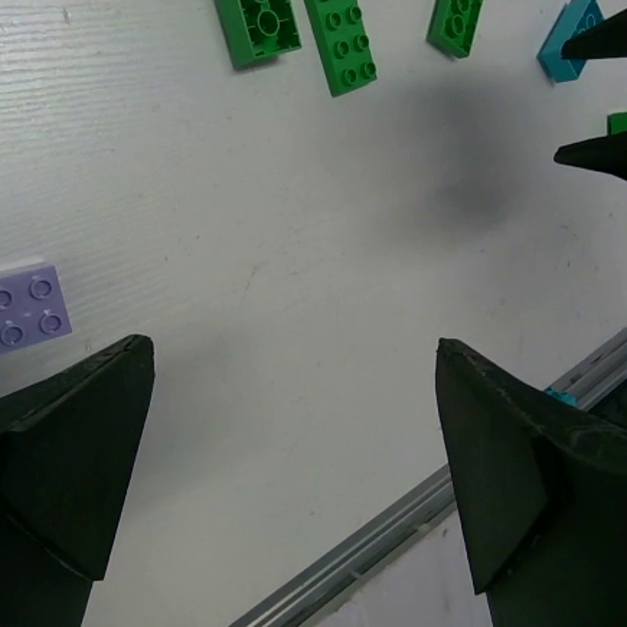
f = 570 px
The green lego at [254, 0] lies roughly 0.210 metres from the fingertips.
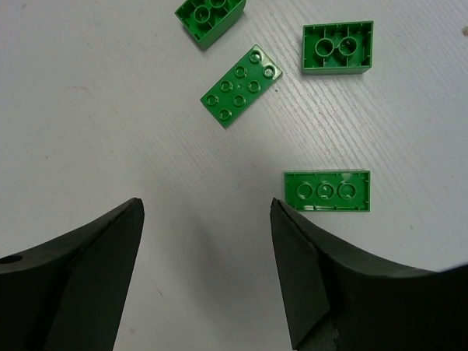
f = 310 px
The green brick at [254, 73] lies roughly 0.135 metres from the fingertips.
